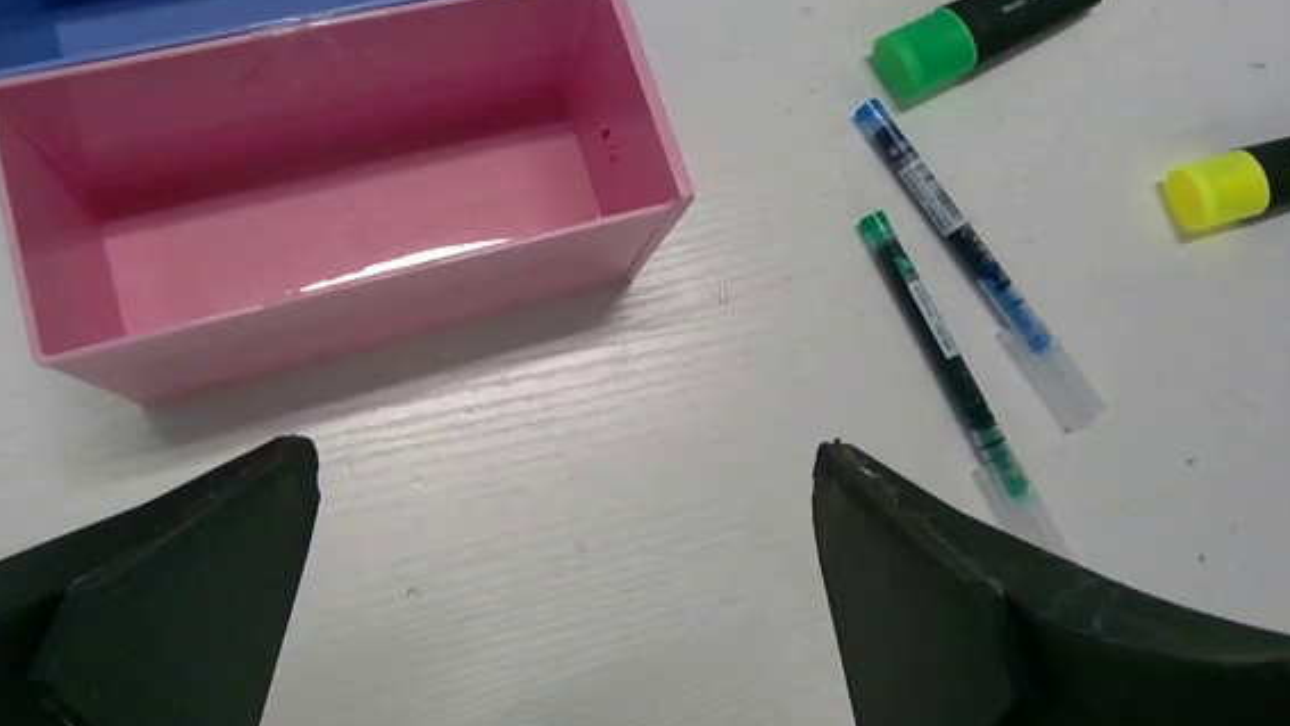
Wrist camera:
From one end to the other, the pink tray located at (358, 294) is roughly 16.6 cm.
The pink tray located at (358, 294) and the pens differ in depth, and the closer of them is the pink tray.
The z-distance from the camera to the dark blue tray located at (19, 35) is 25.6 cm.
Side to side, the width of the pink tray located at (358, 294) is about 9.2 cm.
